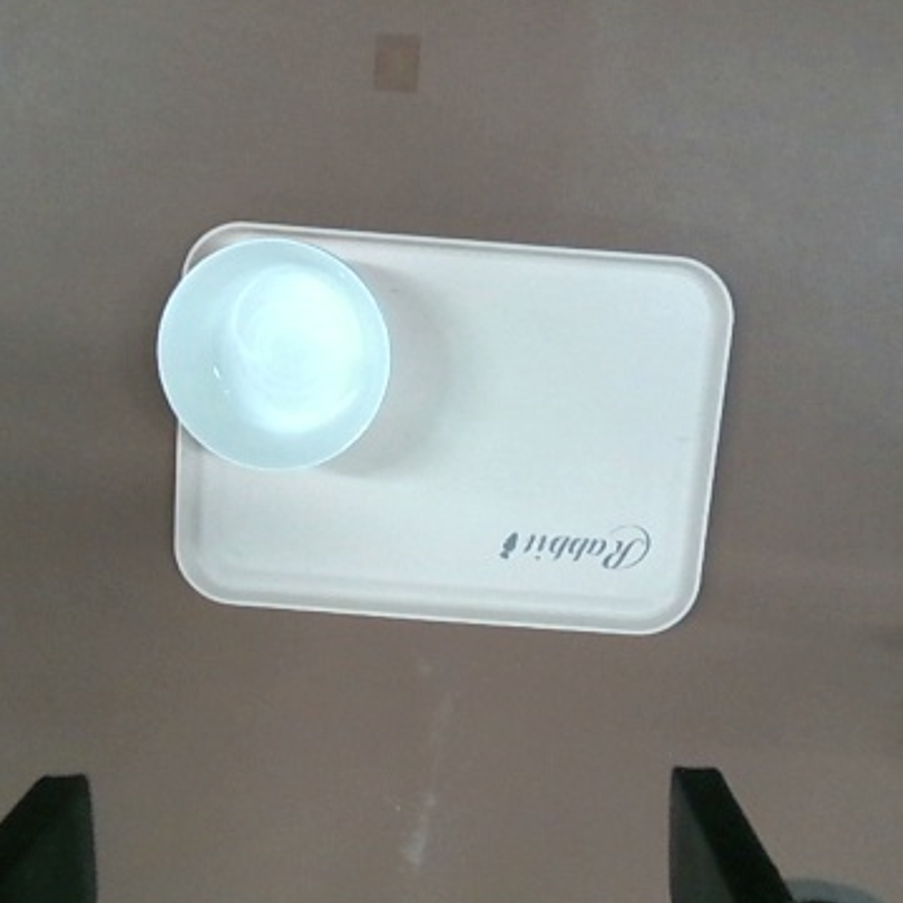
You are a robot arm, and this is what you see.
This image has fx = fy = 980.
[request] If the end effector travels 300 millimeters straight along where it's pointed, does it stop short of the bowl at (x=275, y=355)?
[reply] Yes
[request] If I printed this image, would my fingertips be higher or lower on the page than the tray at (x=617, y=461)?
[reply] Lower
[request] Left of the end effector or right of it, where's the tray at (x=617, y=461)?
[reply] Right
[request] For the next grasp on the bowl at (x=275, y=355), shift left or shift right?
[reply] Left
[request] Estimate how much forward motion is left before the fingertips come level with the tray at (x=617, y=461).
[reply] ~16 inches
